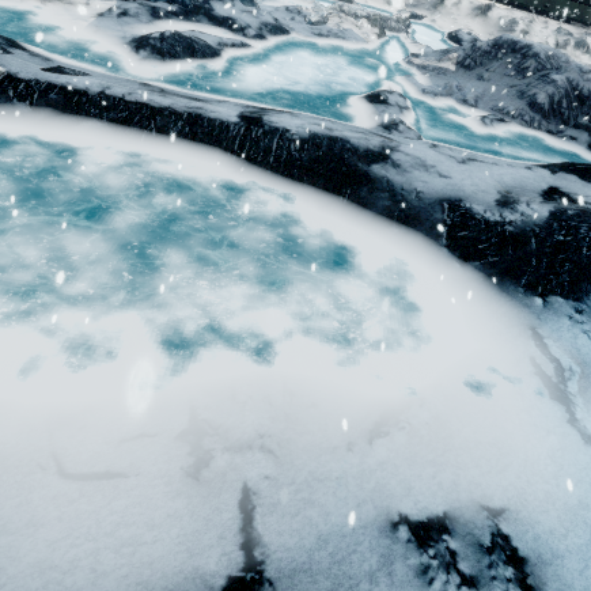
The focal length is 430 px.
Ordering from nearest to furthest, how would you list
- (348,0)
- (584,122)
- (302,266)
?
(302,266) < (584,122) < (348,0)

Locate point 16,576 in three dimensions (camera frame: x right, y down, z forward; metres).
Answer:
(-1.70, 1.74, 2.78)

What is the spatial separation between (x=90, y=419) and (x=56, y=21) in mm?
10447

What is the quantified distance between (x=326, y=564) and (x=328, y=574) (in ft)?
0.21

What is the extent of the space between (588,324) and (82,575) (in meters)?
5.92

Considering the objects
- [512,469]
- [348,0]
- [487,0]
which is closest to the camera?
[512,469]

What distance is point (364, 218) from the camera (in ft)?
21.6

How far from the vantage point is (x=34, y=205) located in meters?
5.94

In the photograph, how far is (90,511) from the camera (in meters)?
3.14

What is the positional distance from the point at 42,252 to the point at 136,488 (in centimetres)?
328

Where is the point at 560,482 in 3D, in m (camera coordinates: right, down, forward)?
(2.46, 1.74, 3.70)

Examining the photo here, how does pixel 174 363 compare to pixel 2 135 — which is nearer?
pixel 174 363

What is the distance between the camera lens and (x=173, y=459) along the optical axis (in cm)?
350

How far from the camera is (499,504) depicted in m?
3.46

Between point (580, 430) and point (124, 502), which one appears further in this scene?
point (580, 430)

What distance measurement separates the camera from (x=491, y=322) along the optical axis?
17.5 feet

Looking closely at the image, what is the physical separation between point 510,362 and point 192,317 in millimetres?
3686

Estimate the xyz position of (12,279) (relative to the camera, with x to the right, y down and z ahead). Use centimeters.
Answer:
(-295, -15, 497)

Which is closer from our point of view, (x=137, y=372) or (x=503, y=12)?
(x=137, y=372)

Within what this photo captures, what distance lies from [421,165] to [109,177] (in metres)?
5.00

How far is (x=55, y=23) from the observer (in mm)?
10513

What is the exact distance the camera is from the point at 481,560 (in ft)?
9.89

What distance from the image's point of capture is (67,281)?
5.05 meters
